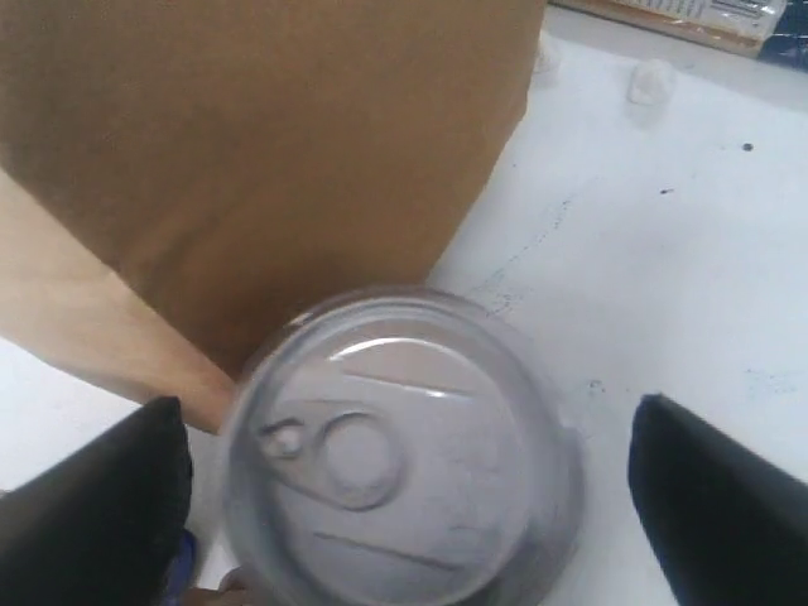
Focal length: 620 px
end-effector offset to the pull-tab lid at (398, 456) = 0.2 centimeters left, 0.5 centimeters down and 0.2 centimeters forward.
